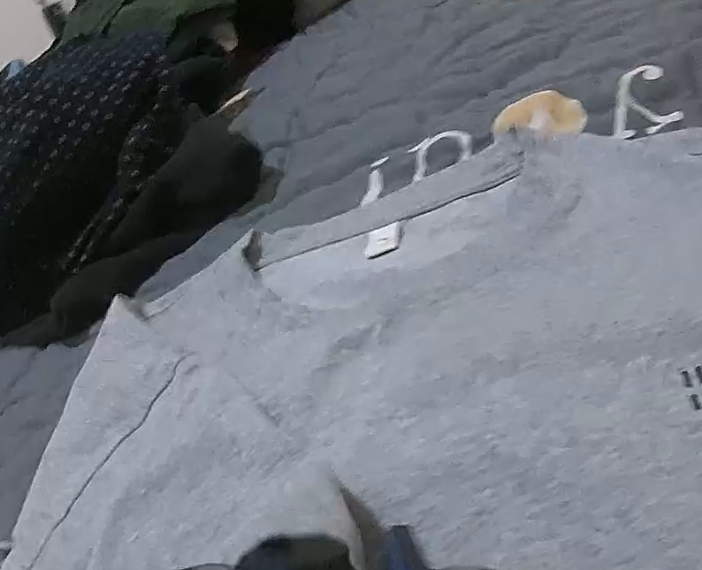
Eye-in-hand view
[request] Depth to point column 345, row 456, please. (in centimetres)
[reply] Roughly 23.1 centimetres.
[request] Does point column 541, row 242 fall at a range of less than 20 centimetres from the camera? Return a boolean.
[reply] False
[request] What's the distance to point column 240, row 110 from the camera position, in centimetres?
[reply] Roughly 74.1 centimetres.
[request] Please identify which of point column 628, row 112 and point column 595, row 11 is nearest the camera.
[reply] Point column 628, row 112.
[request] At what distance from the camera does point column 3, row 438 appear, in centimetres?
[reply] Roughly 37.7 centimetres.
